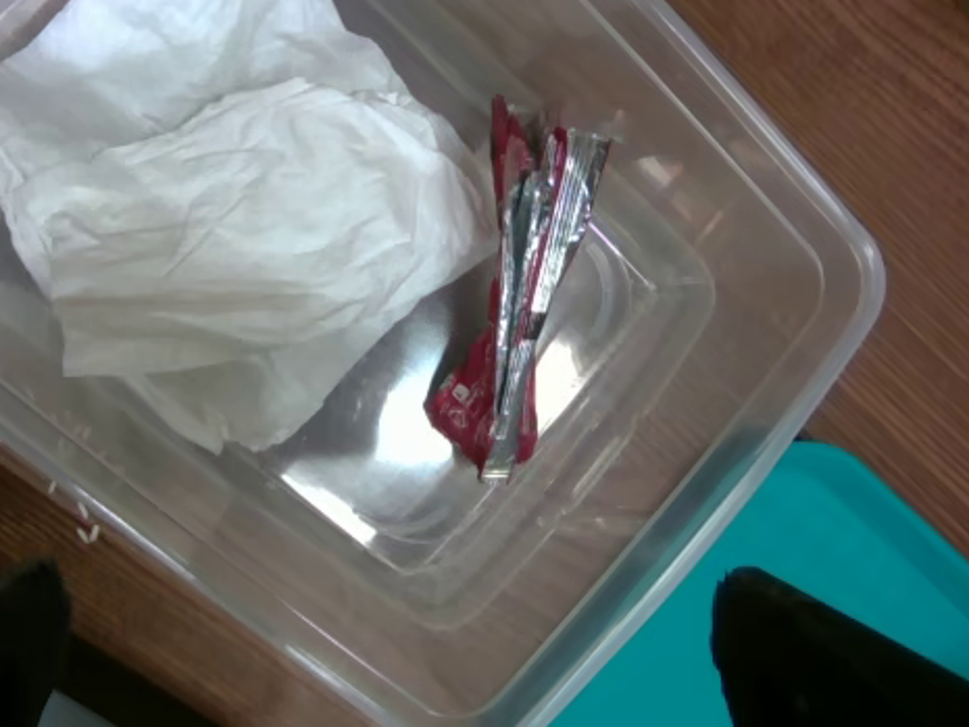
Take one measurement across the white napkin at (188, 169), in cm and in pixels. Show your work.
Real span ≈ 15.4 cm
Edges: (55, 19), (356, 359)
Apparent span = √((356 - 55)² + (359 - 19)²) = 454 px
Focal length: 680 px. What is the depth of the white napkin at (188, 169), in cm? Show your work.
Depth = focal length × real span / apparent span = 680 × 15.4 / 454 = 23.1 cm
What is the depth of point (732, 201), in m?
0.21
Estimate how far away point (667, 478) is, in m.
0.29
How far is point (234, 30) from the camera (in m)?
0.24
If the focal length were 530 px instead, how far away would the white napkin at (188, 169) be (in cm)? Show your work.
Depth = focal length × real span / apparent span = 530 × 15.4 / 454 = 18.0 cm
